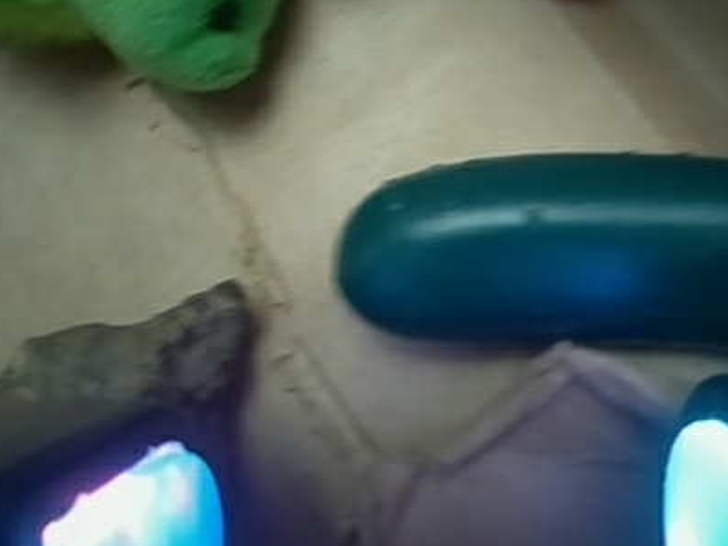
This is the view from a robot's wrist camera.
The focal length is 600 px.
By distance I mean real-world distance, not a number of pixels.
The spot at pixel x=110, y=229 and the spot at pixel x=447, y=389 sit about 6.4 centimetres from each other.
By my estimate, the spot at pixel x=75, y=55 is 10.9 centimetres from the camera.
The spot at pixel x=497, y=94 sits 9.4 centimetres from the camera.
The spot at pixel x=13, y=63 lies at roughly 11.2 centimetres from the camera.
